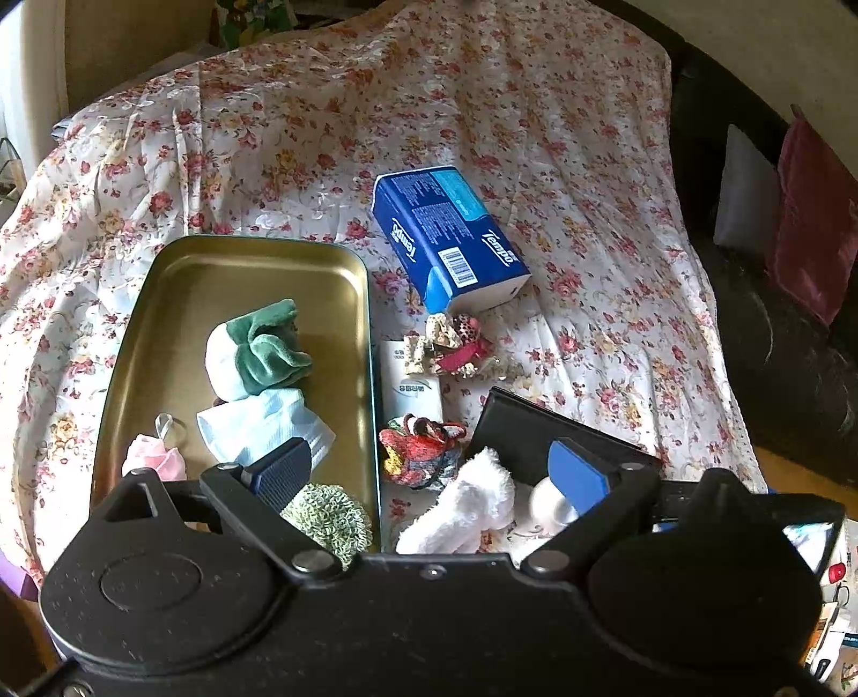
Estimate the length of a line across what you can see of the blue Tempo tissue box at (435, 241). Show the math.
Actual span ~ 9.9 cm
Opposite edges: (401, 262), (488, 212)
Span in the image = sqrt((488 - 401)**2 + (262 - 212)**2) = 100 px
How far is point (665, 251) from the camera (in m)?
0.620
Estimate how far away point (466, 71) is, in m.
0.626
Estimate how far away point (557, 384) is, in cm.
38.1
